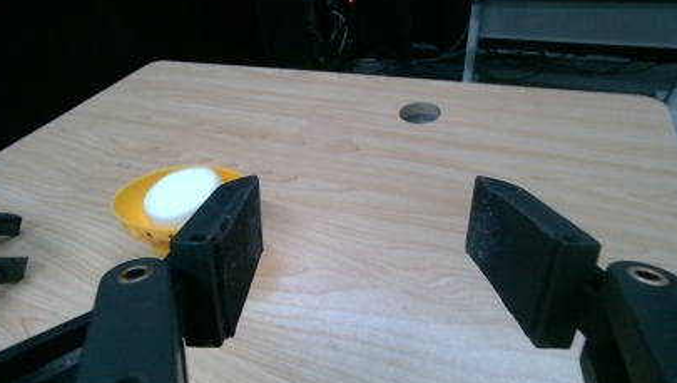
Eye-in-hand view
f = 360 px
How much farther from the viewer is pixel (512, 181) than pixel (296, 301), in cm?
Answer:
6.3 centimeters
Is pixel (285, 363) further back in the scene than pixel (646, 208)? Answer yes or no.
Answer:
no
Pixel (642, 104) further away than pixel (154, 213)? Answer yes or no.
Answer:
yes
